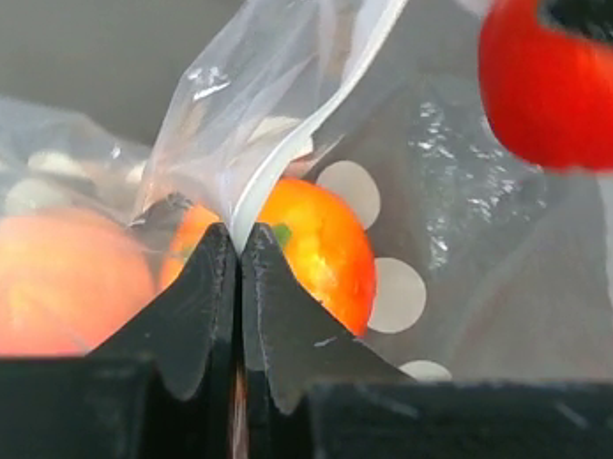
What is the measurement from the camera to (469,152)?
29.3 centimetres

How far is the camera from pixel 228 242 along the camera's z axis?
0.134 metres

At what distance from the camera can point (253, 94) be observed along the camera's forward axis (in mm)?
148

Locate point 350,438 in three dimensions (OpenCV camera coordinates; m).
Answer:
(0.002, 0.010, 0.034)

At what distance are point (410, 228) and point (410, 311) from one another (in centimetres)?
3.3

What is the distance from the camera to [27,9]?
326 millimetres

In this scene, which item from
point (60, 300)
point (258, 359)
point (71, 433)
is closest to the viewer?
point (71, 433)

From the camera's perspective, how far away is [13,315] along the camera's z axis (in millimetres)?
217

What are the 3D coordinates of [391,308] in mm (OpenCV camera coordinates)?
(33, 31, 286)

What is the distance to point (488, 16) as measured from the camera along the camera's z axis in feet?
0.609

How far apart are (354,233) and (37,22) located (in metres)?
0.206

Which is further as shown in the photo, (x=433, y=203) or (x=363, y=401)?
(x=433, y=203)

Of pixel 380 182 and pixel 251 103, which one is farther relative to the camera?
pixel 380 182

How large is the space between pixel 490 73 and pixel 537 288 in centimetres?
13.3

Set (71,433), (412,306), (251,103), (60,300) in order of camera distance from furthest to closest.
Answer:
(412,306) > (60,300) > (251,103) > (71,433)

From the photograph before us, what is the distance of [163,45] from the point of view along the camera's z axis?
321mm

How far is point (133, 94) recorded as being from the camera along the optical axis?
1.038 feet

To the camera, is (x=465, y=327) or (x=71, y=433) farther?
(x=465, y=327)

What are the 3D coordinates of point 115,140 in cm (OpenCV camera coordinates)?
(-8.8, -4.1, 31.1)

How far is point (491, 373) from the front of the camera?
0.286 m

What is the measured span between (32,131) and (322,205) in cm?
16.2

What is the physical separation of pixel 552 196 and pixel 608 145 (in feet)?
0.412

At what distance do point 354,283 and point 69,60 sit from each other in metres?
0.190
